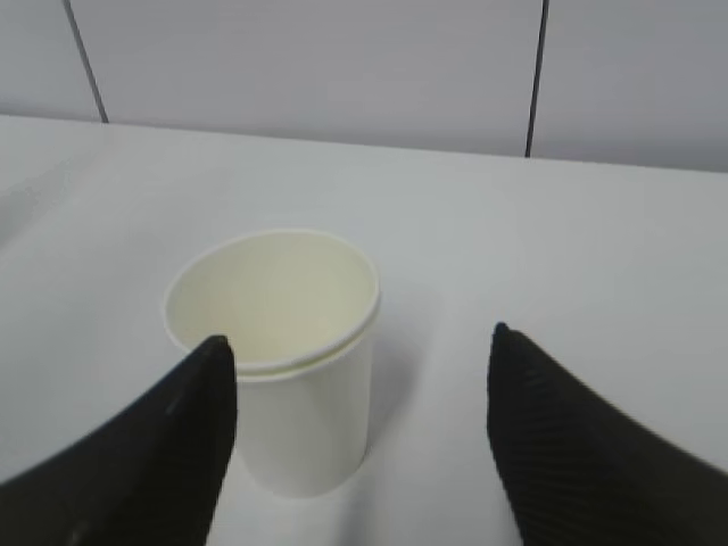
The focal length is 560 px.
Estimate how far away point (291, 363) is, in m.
0.168
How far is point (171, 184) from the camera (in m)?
0.442
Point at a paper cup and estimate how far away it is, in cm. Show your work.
Position in the image: (291, 295)
Edges: (236, 240), (362, 456)
Span in pixels = sqrt((362 - 236)^2 + (456 - 240)^2) = 250 px
Actual span ≈ 10.1 cm
Depth = focal length * actual span / span in pixels = 560 * 10.1 / 250 = 22.6 cm
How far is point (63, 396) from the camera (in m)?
0.272
